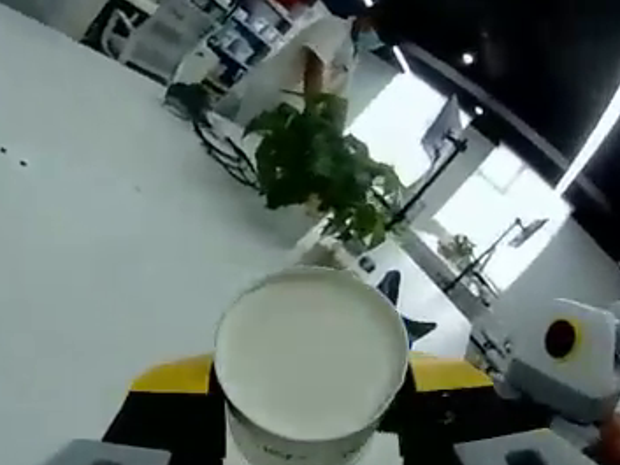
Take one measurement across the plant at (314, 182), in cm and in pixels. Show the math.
Physical size ~ 22.7 cm
Edge pixels: (279, 207), (365, 147)
Size in pixels = sqrt((365 - 279)**2 + (207 - 147)**2) = 105 px
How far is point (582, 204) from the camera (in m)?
4.375
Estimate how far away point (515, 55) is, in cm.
354.7
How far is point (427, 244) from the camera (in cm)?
347.9
